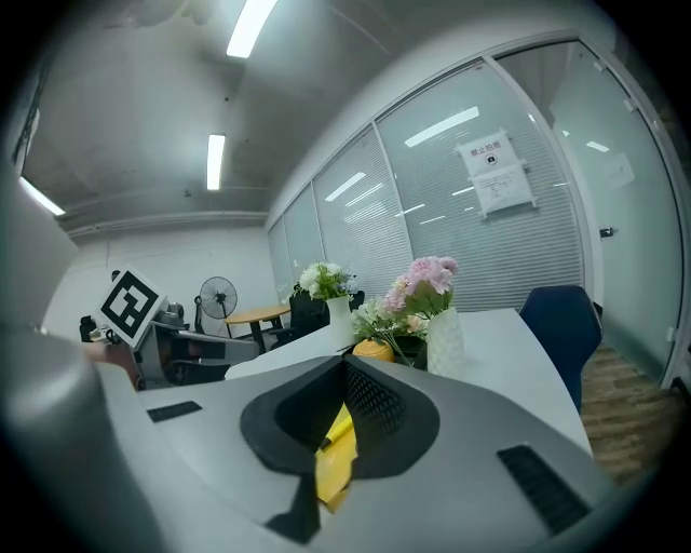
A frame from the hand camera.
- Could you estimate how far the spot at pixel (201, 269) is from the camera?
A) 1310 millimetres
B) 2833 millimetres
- B) 2833 millimetres
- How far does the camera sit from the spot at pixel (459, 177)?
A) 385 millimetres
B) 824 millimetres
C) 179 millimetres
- B) 824 millimetres
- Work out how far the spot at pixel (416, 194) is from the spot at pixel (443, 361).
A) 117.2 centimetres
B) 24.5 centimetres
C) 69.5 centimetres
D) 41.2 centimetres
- A) 117.2 centimetres
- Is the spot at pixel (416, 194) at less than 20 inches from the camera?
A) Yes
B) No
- B) No
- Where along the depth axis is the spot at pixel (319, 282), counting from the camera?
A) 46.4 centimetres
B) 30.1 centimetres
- A) 46.4 centimetres
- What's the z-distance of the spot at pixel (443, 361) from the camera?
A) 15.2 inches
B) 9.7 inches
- B) 9.7 inches
